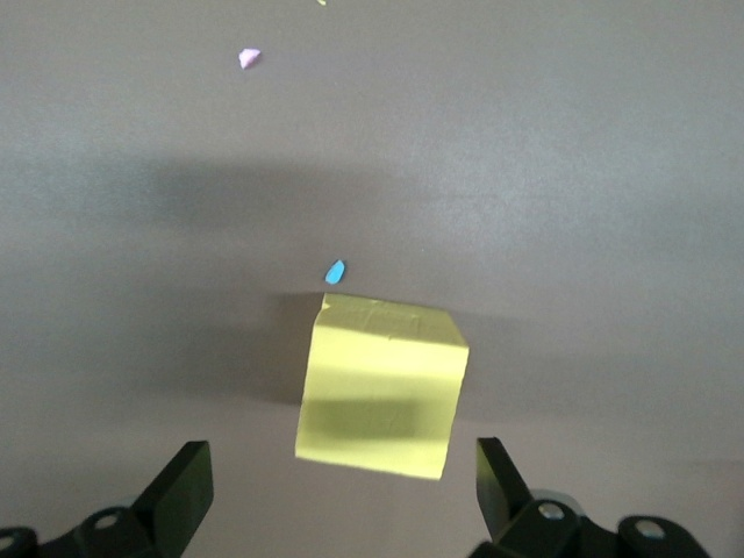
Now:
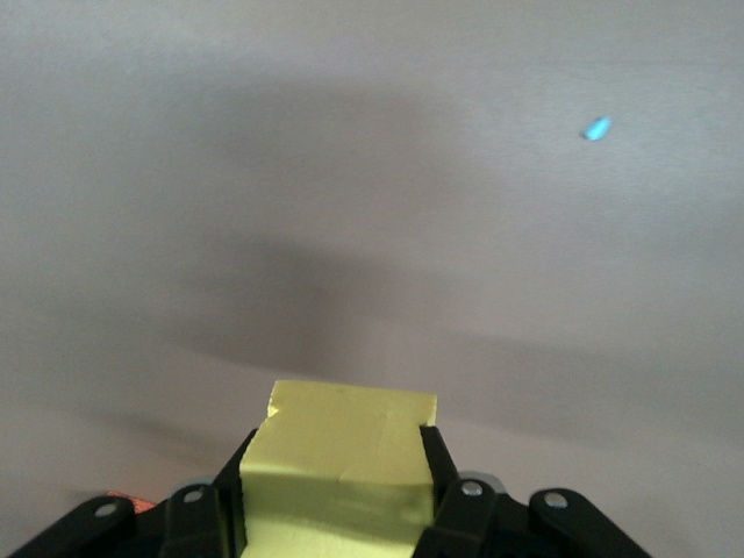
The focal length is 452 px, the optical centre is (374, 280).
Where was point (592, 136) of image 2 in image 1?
[331, 280]
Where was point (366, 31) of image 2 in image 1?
[86, 216]
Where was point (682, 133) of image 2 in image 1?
[418, 262]
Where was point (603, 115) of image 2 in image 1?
[338, 258]
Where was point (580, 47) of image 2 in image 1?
[296, 200]
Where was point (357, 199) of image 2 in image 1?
[117, 377]
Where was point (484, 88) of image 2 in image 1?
[215, 251]
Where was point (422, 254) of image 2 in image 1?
[199, 420]
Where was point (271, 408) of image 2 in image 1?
moved
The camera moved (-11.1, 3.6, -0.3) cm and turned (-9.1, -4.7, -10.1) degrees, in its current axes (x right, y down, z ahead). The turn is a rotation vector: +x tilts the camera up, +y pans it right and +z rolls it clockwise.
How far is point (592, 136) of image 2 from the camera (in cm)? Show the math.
In image 1: (331, 280)
Lens distortion: small
With the camera's turn undone = (331, 280) rotated by (9.1, 4.7, 10.1) degrees = (375, 204)
Parallax in x = 375 − 592 = -217 px
Pixels from centre = 375 − 374 = 1 px
Depth = (focal length × move right − pixels from centre × move ahead) ÷ parallax = (452 × (-11.1) − 1 × (-0.3)) ÷ (-217) = (-5017.2 − (-0.3)) ÷ (-217) = -5016.9 ÷ (-217) = 23.1 cm
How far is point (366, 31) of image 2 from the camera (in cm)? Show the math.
In image 1: (86, 216)
Lens distortion: small
With the camera's turn undone = (86, 216) rotated by (9.1, 4.7, 10.1) degrees = (146, 99)
Parallax in x = 146 − 366 = -220 px
Pixels from centre = 146 − 374 = -228 px
Depth = (focal length × move right − pixels from centre × move ahead) ÷ parallax = (452 × (-11.1) − (-228) × (-0.3)) ÷ (-220) = (-5017.2 − 68.4) ÷ (-220) = -5085.6 ÷ (-220) = 23.1 cm
